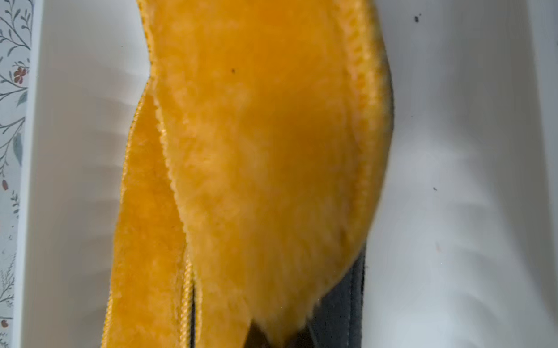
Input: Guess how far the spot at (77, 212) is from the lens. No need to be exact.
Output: about 8 inches
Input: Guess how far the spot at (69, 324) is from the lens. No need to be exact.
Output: about 8 inches
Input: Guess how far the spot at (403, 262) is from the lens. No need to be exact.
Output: about 7 inches
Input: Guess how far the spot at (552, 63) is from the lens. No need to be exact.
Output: about 4 inches
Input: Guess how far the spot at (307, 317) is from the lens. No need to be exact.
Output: about 3 inches
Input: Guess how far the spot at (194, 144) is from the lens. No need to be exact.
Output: about 4 inches
